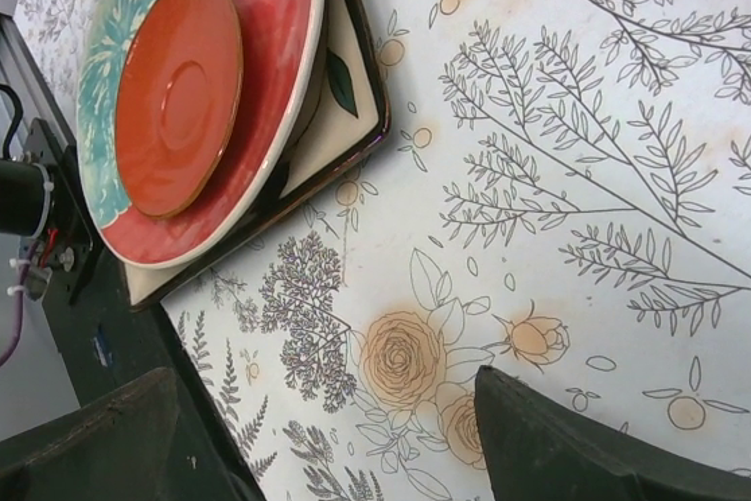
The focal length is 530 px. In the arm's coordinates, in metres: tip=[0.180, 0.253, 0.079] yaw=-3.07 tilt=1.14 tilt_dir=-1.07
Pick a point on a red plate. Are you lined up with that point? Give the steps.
Red plate: pixel (178, 96)
Spot straight below the gripper: (446, 376)
Gap right in the picture: about -0.135 m
Gap up in the picture: about 0.145 m
Picture right, in the arm's axes = (cos(yaw), sin(yaw)) = (cos(-3.07), sin(-3.07)) = (-0.997, -0.072)
Picture up, in the arm's axes = (-sin(yaw), cos(yaw)) = (0.072, -0.997)
Move = gap right * picture right + gap up * picture up = -0.135 * (-0.997, -0.072) + 0.145 * (0.072, -0.997) = (0.145, -0.135) m
Goal = tip + move = (0.180, 0.253) + (0.145, -0.135) = (0.325, 0.118) m
Length of the move = sqrt(0.145^2 + (-0.135)^2) = 0.198 m
Lined up (within 0.02 m)? 0.198 >= 0.02, so no
